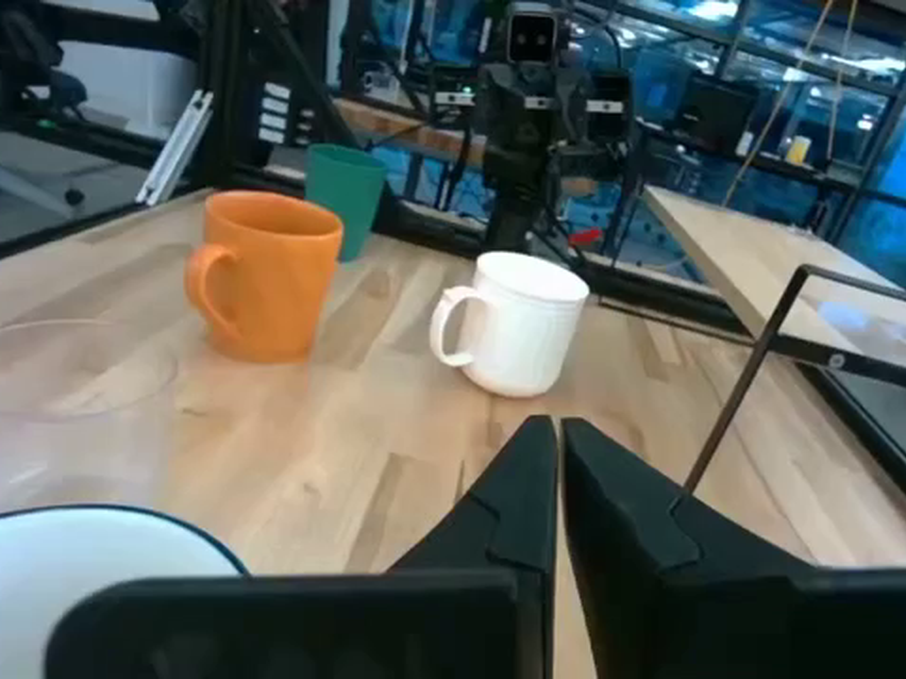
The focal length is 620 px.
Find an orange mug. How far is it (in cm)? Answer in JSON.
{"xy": [261, 266], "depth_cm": 37.7}
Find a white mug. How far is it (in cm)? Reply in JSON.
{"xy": [529, 295], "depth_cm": 42.0}
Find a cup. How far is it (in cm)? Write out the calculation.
Pixel: (346, 172)
Edges: (306, 197), (376, 211)
Apparent span = sqrt((376 - 306)^2 + (211 - 197)^2) = 71 px
Physical span ≈ 6.8 cm
Distance from the camera = focal length * physical span / apparent span = 620 * 6.8 / 71 = 59.4 cm
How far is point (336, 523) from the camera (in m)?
0.305
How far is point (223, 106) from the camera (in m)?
0.693
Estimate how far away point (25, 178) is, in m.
2.637
